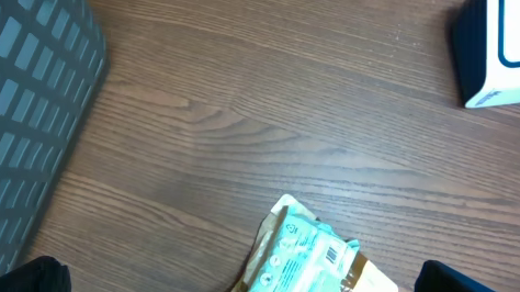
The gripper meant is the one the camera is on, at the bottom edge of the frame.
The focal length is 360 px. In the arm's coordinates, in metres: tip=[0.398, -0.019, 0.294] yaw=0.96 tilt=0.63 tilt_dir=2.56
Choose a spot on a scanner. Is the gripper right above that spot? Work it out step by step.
Scanner: at (518, 30)
Where the gripper would land: (238, 231)
Error right in the picture ≈ 0.268 m
Error up in the picture ≈ 0.196 m
Picture right, in the arm's axes = (cos(yaw), sin(yaw)) = (cos(0.96), sin(0.96)) = (0.574, 0.819)
Picture up, in the arm's axes = (-sin(yaw), cos(yaw)) = (-0.819, 0.574)
Move = error right * picture right + error up * picture up = 0.268 * (0.574, 0.819) + 0.196 * (-0.819, 0.574) = (-0.007, 0.332) m
Goal = tip + move = (0.398, -0.019) + (-0.007, 0.332) = (0.391, 0.313) m
Distance to move = sqrt((-0.007)^2 + 0.332^2) = 0.332 m
Lined up (within 0.02 m)? 0.332 >= 0.02, so no
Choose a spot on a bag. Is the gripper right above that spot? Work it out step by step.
Bag: at (305, 282)
Where the gripper would land: (238, 231)
Error right in the picture ≈ 0.064 m
Error up in the picture ≈ -0.044 m
Picture right, in the arm's axes = (cos(yaw), sin(yaw)) = (cos(0.96), sin(0.96)) = (0.574, 0.819)
Picture up, in the arm's axes = (-sin(yaw), cos(yaw)) = (-0.819, 0.574)
Move = error right * picture right + error up * picture up = 0.064 * (0.574, 0.819) + (-0.044) * (-0.819, 0.574) = (0.073, 0.027) m
Goal = tip + move = (0.398, -0.019) + (0.073, 0.027) = (0.471, 0.008) m
Distance to move = sqrt(0.073^2 + 0.027^2) = 0.078 m
Lined up (within 0.02 m)? 0.078 >= 0.02, so no
